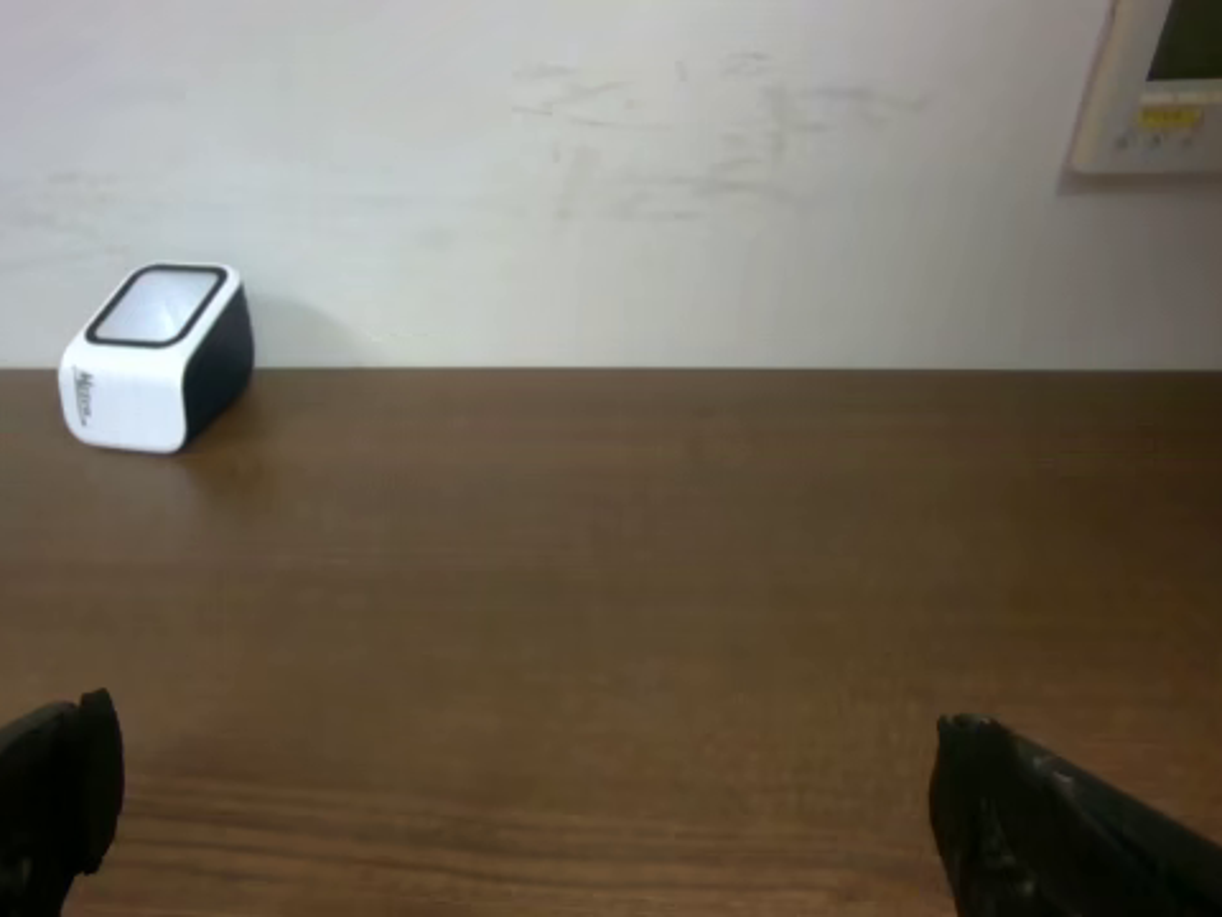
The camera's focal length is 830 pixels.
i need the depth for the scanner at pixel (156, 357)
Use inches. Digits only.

20.0

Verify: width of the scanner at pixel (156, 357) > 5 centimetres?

Yes

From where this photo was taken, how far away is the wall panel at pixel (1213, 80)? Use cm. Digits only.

54.0

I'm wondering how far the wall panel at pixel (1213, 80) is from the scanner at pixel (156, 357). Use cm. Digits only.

70.7

